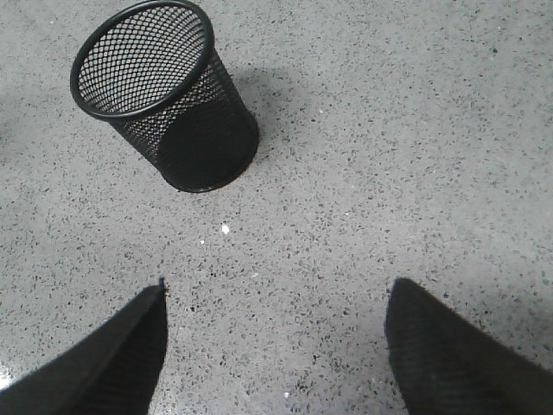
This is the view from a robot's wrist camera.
How far is the fingertip position from the bucket at (x=165, y=96)? Use inches.
Answer:
5.8 inches
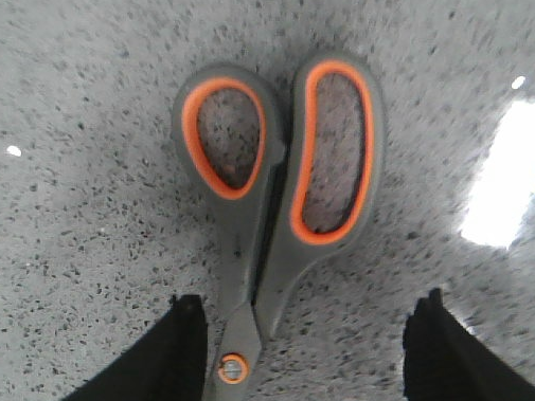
How far is the fingertip position from the scissors at (x=287, y=176)? Use inches.
Answer:
3.1 inches
